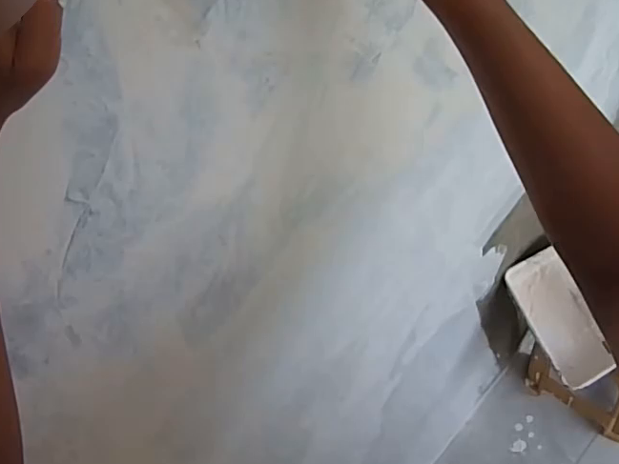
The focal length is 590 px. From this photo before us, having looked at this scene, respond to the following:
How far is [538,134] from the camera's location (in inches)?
12.42

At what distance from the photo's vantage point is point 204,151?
43.2cm

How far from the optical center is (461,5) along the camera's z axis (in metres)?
0.314

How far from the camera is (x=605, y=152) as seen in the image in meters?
0.303

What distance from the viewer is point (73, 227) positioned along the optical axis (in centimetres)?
38.2

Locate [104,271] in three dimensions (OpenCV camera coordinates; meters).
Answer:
(-0.155, 0.030, 0.422)

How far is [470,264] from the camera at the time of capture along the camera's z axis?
0.935 metres

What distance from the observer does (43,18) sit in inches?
9.09

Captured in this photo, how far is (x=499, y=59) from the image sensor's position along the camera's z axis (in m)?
0.315

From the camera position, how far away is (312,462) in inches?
34.31
